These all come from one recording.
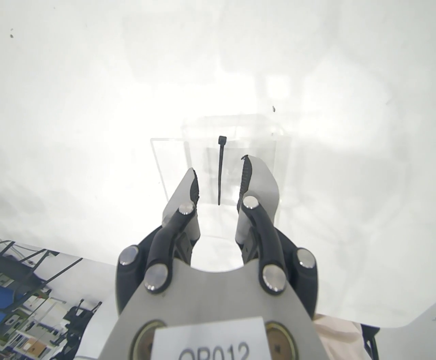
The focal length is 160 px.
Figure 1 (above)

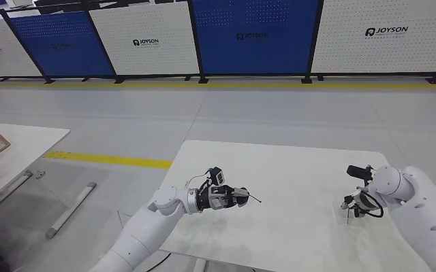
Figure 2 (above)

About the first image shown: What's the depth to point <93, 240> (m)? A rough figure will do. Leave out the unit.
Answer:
0.29
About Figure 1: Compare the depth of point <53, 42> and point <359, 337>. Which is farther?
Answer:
point <359, 337>
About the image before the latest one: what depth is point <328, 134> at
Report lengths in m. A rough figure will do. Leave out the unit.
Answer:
0.12
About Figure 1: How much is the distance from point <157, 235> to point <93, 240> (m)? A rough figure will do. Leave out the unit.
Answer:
0.33
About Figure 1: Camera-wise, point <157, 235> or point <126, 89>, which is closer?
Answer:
point <157, 235>
